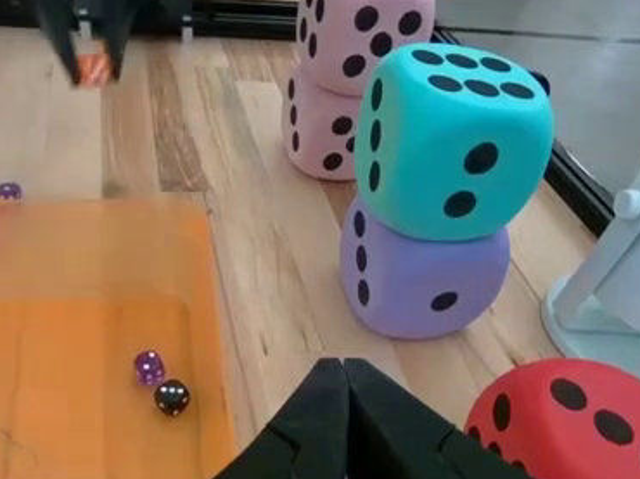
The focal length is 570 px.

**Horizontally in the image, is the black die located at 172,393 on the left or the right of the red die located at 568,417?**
left

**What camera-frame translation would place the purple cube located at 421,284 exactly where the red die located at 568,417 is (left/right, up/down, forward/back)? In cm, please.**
4.4 cm to the right, 5.7 cm down, 8.4 cm back

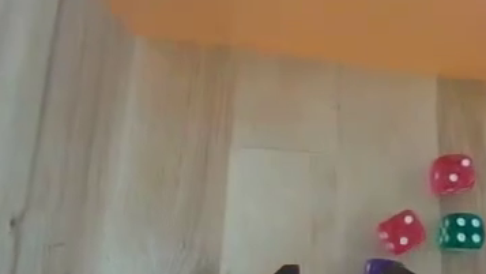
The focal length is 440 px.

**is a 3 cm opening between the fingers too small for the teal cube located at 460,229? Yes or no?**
no

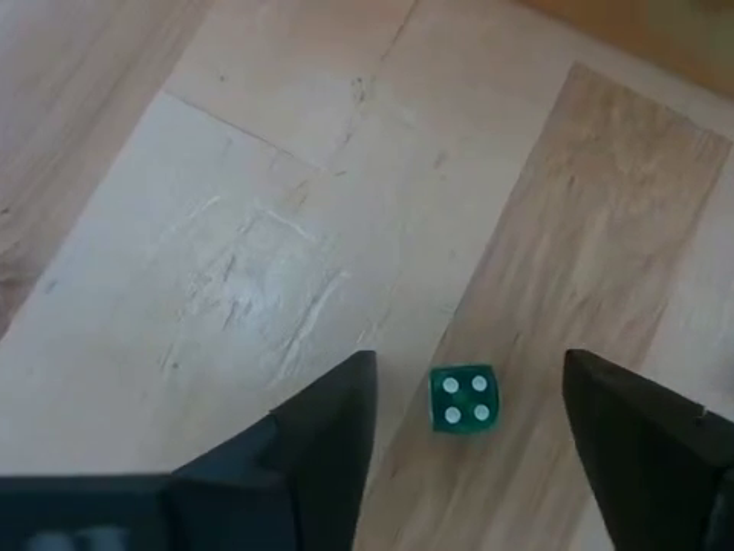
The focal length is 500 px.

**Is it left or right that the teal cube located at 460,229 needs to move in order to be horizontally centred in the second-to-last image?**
left

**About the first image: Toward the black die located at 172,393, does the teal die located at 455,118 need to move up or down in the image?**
down

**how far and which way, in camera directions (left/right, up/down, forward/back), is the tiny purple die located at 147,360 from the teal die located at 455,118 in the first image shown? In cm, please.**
15.4 cm to the left, 11.8 cm down, 5.4 cm forward

